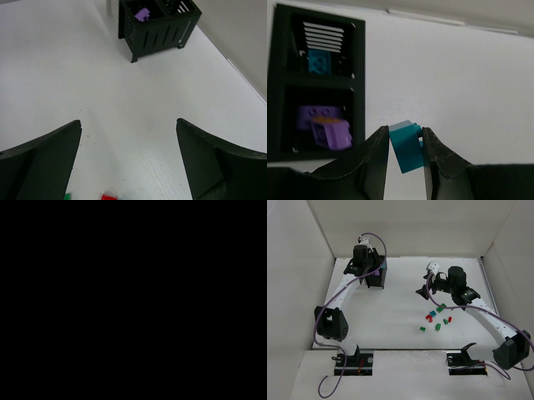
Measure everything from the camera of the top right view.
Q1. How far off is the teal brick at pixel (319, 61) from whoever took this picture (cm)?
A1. 33.8

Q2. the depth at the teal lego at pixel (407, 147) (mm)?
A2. 139

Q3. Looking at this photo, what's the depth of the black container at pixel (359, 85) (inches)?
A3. 10.4

